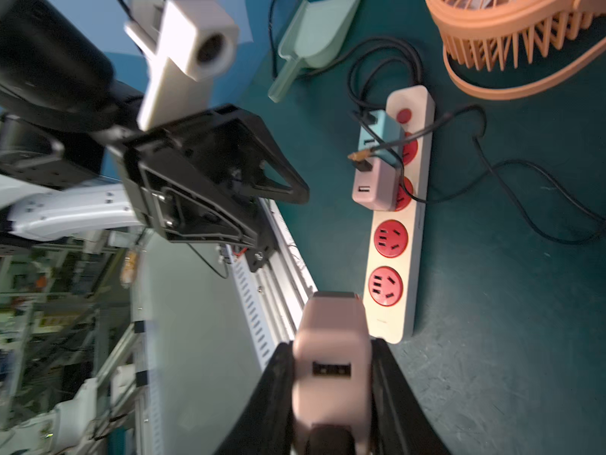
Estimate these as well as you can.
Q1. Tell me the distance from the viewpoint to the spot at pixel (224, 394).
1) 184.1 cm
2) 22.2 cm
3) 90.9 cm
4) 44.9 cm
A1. 4

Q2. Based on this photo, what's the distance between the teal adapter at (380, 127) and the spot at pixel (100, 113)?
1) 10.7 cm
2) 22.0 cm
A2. 2

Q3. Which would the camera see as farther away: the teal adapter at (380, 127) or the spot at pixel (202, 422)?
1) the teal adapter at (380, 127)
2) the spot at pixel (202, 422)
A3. 2

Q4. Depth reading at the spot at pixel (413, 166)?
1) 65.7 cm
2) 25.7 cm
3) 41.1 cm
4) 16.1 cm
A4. 2

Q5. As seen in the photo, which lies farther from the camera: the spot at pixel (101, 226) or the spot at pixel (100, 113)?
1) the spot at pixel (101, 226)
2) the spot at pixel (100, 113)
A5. 1

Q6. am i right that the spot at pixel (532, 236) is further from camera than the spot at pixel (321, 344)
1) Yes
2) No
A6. 1

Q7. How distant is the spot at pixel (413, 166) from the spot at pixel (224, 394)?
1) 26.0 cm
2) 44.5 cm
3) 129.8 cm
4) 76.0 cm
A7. 2

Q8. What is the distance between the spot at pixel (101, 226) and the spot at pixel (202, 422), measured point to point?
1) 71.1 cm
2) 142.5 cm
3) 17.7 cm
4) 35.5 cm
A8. 4

